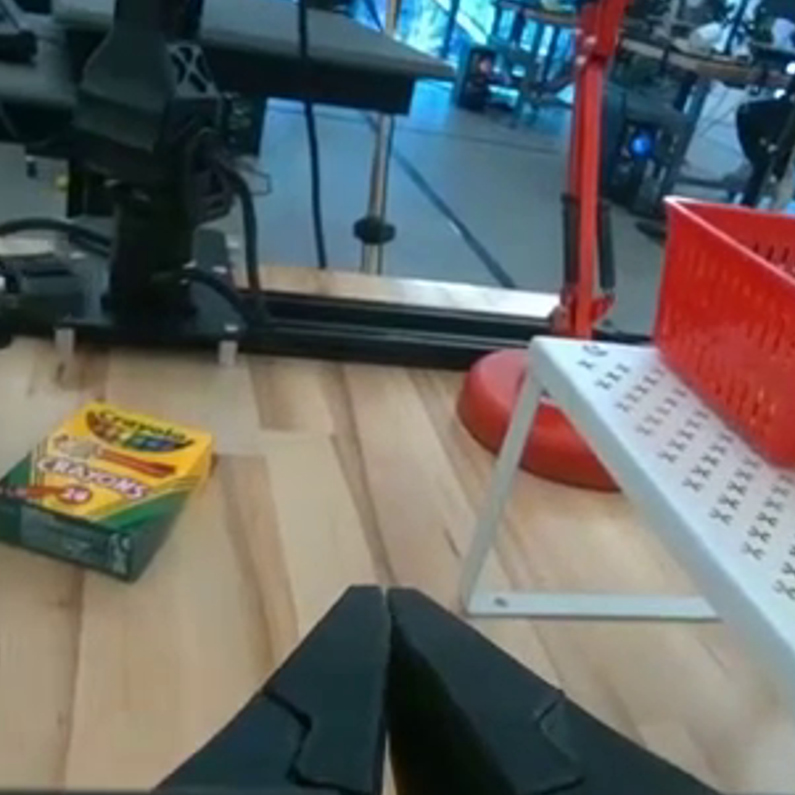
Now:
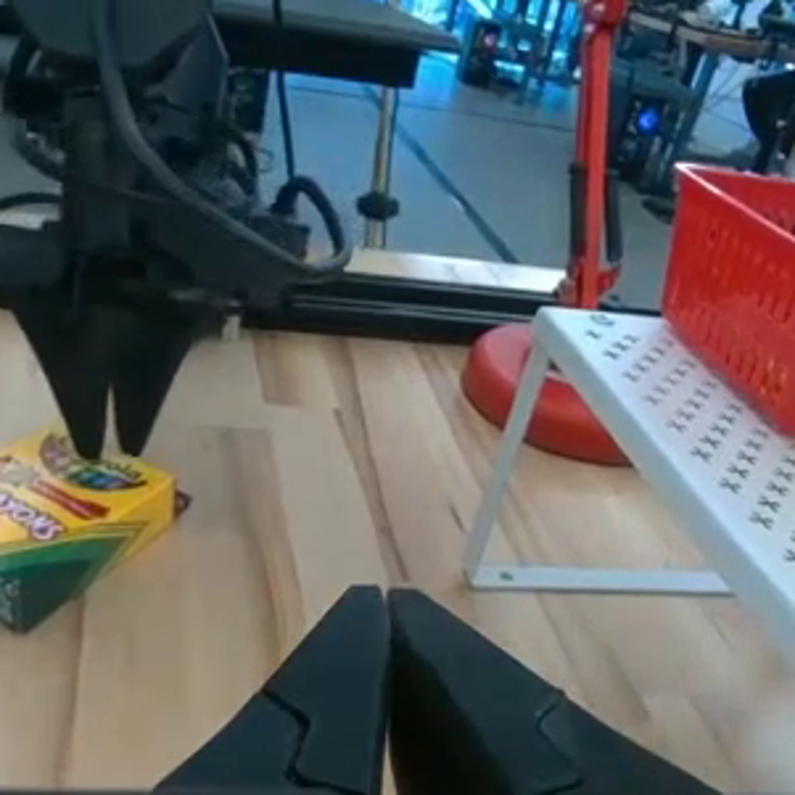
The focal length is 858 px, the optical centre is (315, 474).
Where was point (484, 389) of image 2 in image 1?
[479, 414]
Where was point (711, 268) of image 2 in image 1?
[701, 299]
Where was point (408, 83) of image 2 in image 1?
[403, 109]
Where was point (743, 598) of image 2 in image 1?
[732, 624]
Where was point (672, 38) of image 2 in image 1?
[664, 64]
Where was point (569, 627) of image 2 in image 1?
[563, 653]
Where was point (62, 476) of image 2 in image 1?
moved
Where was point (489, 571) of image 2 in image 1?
[484, 597]
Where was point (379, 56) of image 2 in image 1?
[375, 84]
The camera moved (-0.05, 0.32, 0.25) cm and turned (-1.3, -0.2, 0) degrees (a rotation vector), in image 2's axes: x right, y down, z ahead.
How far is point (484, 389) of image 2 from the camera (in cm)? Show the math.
In image 1: (479, 414)
Lens distortion: small
Corrected for the turn = (479, 414) rotated by (1.3, 0.2, 0) degrees = (482, 394)
Parallax in y = 394 - 389 = 5 px, too small to triangulate
Depth by eye ≈ 54.8 cm
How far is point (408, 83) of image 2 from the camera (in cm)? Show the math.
In image 1: (403, 109)
Lens distortion: small
Corrected for the turn = (403, 109) rotated by (1.3, 0.2, 0) degrees = (407, 86)
Parallax in y = 86 - 83 = 3 px, too small to triangulate
Depth by eye ≈ 107.0 cm
